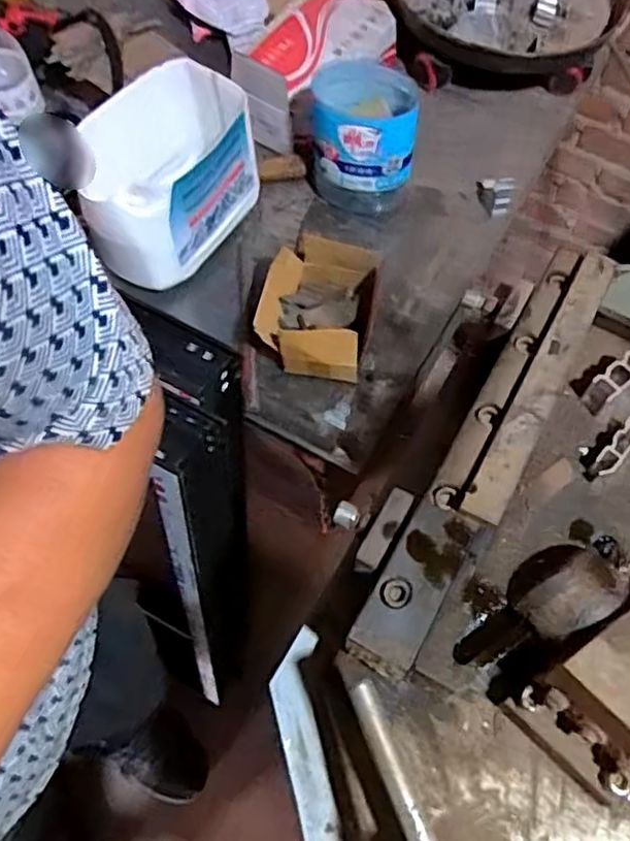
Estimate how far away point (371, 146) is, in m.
0.76
